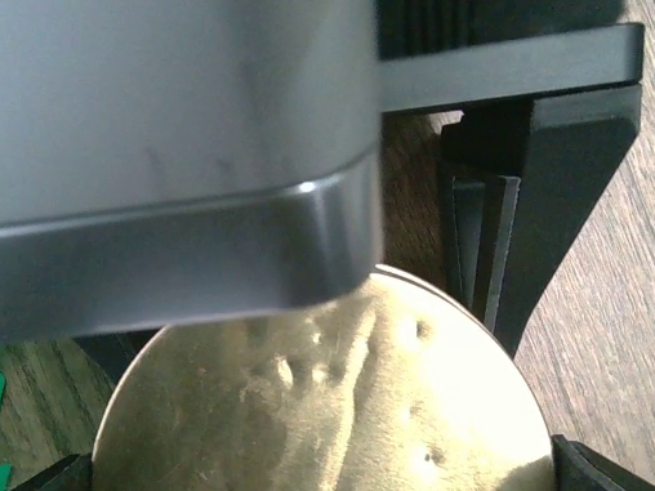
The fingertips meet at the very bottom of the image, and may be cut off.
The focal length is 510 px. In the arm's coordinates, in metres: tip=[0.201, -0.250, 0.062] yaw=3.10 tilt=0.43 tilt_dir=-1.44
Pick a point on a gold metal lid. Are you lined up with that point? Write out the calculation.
Gold metal lid: pixel (348, 447)
Spot straight below the gripper: (324, 480)
Gap right in the image ≈ 0.006 m
Gap up in the image ≈ 0.009 m
Image right, in the arm's axes = (cos(yaw), sin(yaw)) = (cos(3.10), sin(3.10)) = (-0.999, 0.042)
Image up, in the arm's axes = (-sin(yaw), cos(yaw)) = (-0.042, -0.999)
Move = gap right · image right + gap up · image up = 0.006 · (-0.999, 0.042) + 0.009 · (-0.042, -0.999) = (-0.006, -0.009) m
Goal = tip + move = (0.201, -0.250) + (-0.006, -0.009) = (0.195, -0.259) m
Length of the move = √((-0.006)² + (-0.009)²) = 0.011 m
Lined up (within 0.02 m)? 0.011 < 0.02, so yes
